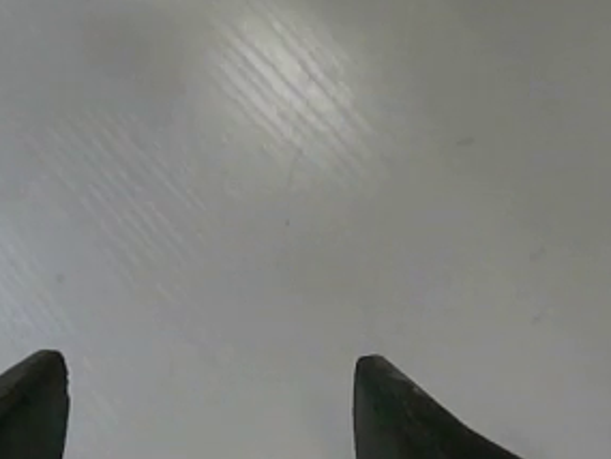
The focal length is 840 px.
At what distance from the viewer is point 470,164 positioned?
30.2cm

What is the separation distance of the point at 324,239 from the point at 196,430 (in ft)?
0.286

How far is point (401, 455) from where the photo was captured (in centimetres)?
10.2

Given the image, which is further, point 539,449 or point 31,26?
point 31,26

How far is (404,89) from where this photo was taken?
0.306 meters

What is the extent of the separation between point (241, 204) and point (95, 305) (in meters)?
0.070

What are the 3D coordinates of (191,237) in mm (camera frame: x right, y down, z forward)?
(-43, 3, 316)

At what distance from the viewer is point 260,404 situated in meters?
0.311

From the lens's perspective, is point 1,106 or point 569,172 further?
point 1,106

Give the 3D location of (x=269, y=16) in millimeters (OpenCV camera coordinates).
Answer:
(-14, -79, 314)

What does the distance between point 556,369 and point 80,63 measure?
0.210m

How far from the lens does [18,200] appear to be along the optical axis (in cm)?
32.7

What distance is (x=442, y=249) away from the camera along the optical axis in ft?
0.994

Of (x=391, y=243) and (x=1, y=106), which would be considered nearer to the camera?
(x=391, y=243)

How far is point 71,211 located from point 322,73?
0.360 ft

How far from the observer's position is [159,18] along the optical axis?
0.320 m

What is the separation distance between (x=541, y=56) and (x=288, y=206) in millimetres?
102

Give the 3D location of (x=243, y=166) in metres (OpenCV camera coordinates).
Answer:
(-0.024, -0.023, 0.314)

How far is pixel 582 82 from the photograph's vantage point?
0.976 ft

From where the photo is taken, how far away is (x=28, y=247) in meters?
0.326

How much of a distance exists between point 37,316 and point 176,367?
6.0cm
